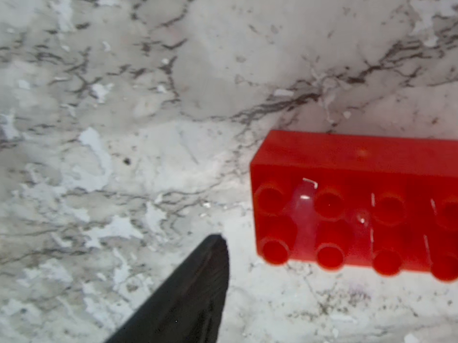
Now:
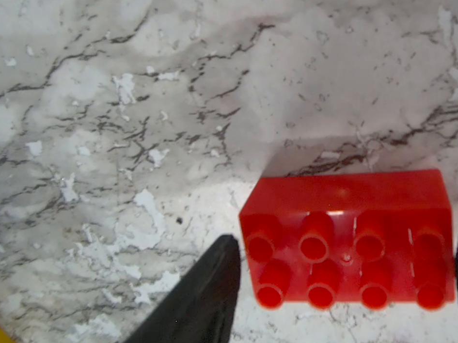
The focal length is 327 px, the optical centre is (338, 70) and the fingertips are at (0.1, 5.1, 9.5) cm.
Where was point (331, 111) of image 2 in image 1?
[284, 45]
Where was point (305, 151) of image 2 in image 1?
[257, 88]
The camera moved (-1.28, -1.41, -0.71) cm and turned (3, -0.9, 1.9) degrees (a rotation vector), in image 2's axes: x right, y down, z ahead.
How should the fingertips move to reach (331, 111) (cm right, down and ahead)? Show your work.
Match in image 1: (284, 45)
Lens distortion: small
Corrected for the turn = (284, 45) rotated by (-3, 0.9, -1.9) degrees = (289, 64)
Shift in y = 64 − 111 = -47 px
Pixels from centre = 64 − 70 = -6 px
Depth = (focal length × move down − pixels from centre × move ahead) / shift = (327 × (-1.41) − (-6) × (-0.71)) / (-47) = (-461.07 − 4.26) / (-47) = -465.33 / (-47) = 9.9 cm
Right of the camera = (x − centre x) × depth / focal length = (331 − 338) × 9.9 / 327 = -0.2 cm
Down from the camera = (y − centre y) × depth / focal length = (111 − 70) × 9.9 / 327 = 1.2 cm
Offset = (right, down, depth) − fingertips = (-0.2, 1.2, 9.9) − (0.1, 5.1, 9.5) = (-0.3, -3.9, 0.4) cm
Is that point where the fingertips would close? no
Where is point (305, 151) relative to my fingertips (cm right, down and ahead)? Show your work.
Match in image 1: (257, 88)
Lens distortion: small, but non-square pixels can throw off triangulation
Depth ≈ 11.2 cm
Right of the camera ≈ -1.1 cm
Down from the camera ≈ 2.6 cm
Offset = (right, down, depth) − fingertips = (-1.1, 2.6, 11.2) − (0.1, 5.1, 9.5) = (-1.2, -2.5, 1.7) cm
Is that point where the fingertips would close? no
